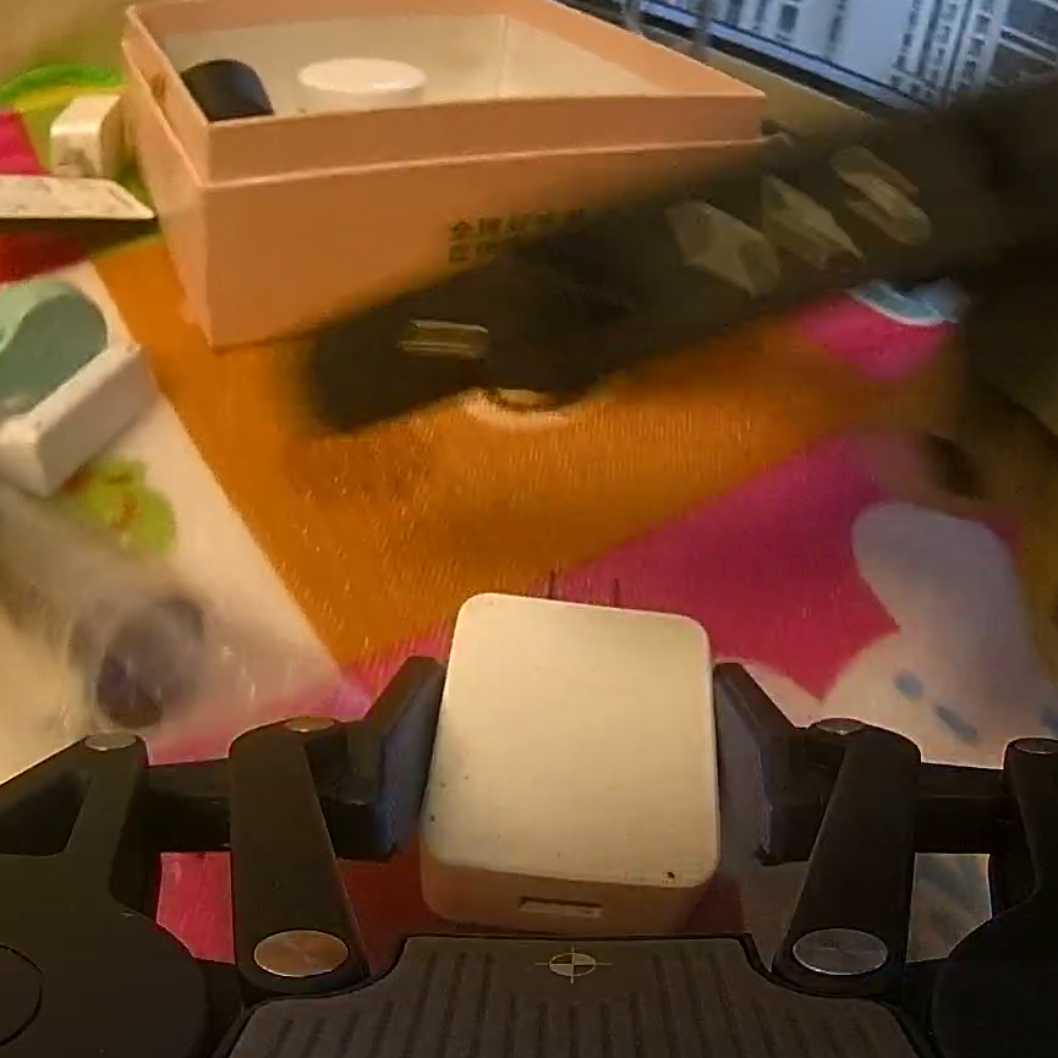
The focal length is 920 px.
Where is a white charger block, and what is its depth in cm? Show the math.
Pixel: (574, 749)
Edges: (433, 755), (718, 783)
Span in the image = √((718 - 433)² + (783 - 755)²) = 286 px
Real span ≈ 3.7 cm
Depth = focal length · real span / span in the image = 920 · 3.7 / 286 = 11.9 cm
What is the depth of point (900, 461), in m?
0.25
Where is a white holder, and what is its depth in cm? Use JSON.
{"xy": [73, 428], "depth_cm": 19.8}
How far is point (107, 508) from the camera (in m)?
0.20
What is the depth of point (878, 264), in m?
0.09
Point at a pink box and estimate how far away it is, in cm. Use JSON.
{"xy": [470, 174], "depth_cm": 26.1}
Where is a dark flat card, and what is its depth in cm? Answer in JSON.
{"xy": [36, 204], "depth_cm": 26.1}
